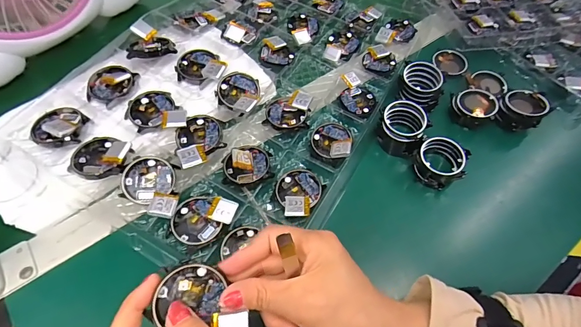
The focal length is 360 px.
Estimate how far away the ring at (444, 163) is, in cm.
37.3
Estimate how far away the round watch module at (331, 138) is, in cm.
38.3
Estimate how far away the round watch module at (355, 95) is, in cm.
42.1
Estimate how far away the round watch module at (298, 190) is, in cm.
35.1
